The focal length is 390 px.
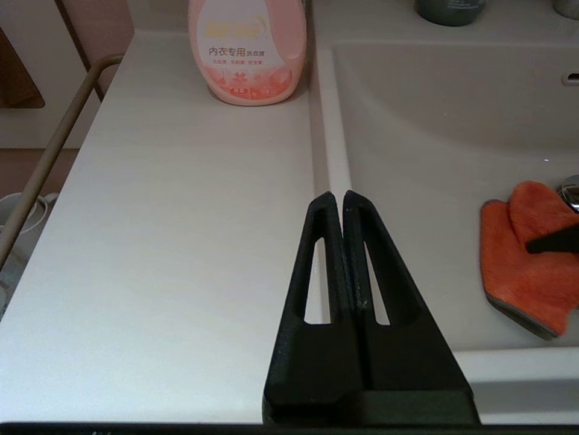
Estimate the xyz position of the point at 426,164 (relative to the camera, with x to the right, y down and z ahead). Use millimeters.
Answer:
(166, -65, 468)

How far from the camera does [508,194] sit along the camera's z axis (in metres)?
0.439

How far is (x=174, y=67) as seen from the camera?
1.631 feet

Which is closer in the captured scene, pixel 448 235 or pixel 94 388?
pixel 94 388

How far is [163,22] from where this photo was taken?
20.64 inches

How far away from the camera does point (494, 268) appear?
366 millimetres

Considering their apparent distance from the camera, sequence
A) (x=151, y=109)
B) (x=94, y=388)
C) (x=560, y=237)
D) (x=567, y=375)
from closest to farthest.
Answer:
1. (x=567, y=375)
2. (x=94, y=388)
3. (x=560, y=237)
4. (x=151, y=109)

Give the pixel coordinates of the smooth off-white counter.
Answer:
(158, 241)

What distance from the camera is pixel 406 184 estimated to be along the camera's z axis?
43.9 cm

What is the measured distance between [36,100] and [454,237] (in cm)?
66.0

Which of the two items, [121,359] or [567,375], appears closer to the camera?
[567,375]

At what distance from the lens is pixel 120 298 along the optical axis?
12.37 inches

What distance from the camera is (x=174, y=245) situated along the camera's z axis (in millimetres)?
344

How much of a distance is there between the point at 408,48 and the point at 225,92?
21.2cm

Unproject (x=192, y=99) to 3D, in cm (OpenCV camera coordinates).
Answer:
(-11.3, -13.6, 46.0)

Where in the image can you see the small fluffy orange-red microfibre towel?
[540,266]

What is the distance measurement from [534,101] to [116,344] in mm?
517

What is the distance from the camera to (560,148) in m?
0.479

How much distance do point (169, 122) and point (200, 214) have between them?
0.447ft
